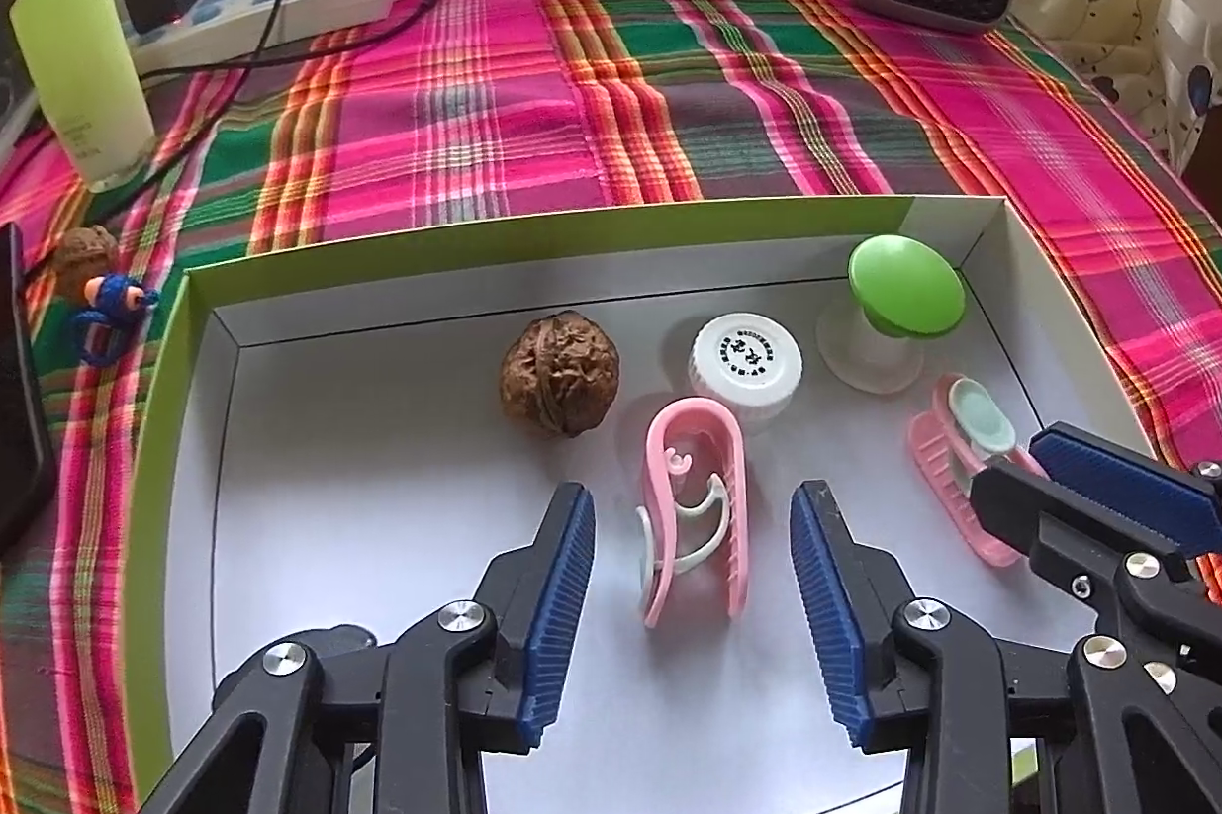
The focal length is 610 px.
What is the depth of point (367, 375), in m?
0.15
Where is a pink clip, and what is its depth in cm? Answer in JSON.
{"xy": [696, 508], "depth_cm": 12.5}
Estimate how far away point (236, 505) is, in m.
0.12
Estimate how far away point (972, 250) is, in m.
0.19
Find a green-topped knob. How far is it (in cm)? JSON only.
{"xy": [903, 288], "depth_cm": 14.8}
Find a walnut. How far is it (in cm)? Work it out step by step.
Position in the image: (559, 372)
Edges: (528, 429), (593, 321)
Apparent size = sqrt((593 - 528)^2 + (429 - 321)^2) = 126 px
Physical size: about 2.9 cm
Depth = focal length * physical size / apparent size = 610 * 2.9 / 126 = 14.0 cm
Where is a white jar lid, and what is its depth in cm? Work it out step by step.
Position in the image: (747, 360)
Edges: (697, 332), (795, 392)
Apparent size = sqrt((795 - 697)^2 + (392 - 332)^2) = 115 px
Physical size: about 2.7 cm
Depth = focal length * physical size / apparent size = 610 * 2.7 / 115 = 14.3 cm
